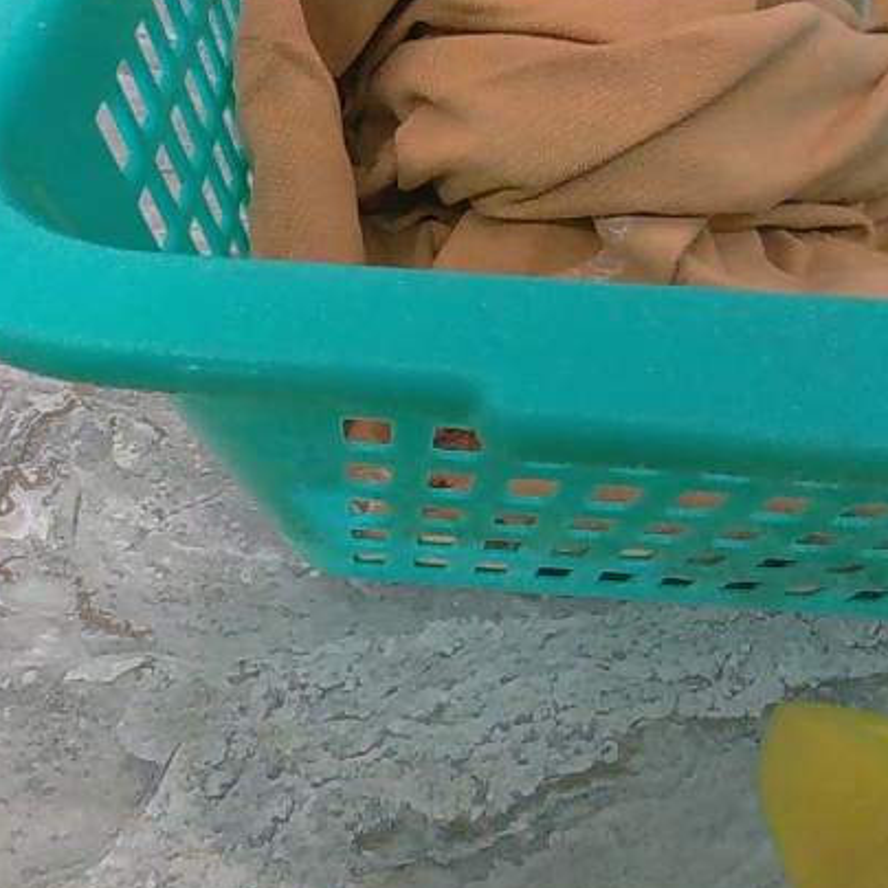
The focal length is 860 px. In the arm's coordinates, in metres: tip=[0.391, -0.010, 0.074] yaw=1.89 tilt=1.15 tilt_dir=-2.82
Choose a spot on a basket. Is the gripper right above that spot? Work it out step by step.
Basket: pixel (682, 442)
Going straight down, the gripper lands at: (346, 880)
Offset right in the image ≈ 0.026 m
Offset up in the image ≈ 0.005 m
Image right, in the arm's axes = (cos(yaw), sin(yaw)) = (cos(1.89), sin(1.89)) = (-0.314, 0.949)
Image up, in the arm's axes = (-sin(yaw), cos(yaw)) = (-0.949, -0.314)
Move = offset right × image right + offset up × image up = 0.026 × (-0.314, 0.949) + 0.005 × (-0.949, -0.314) = (-0.013, 0.023) m
Goal = tip + move = (0.391, -0.010) + (-0.013, 0.023) = (0.378, 0.013) m
Distance to move = √((-0.013)² + 0.023²) = 0.026 m
Lined up (within 0.02 m)? 0.026 ≥ 0.02, so no
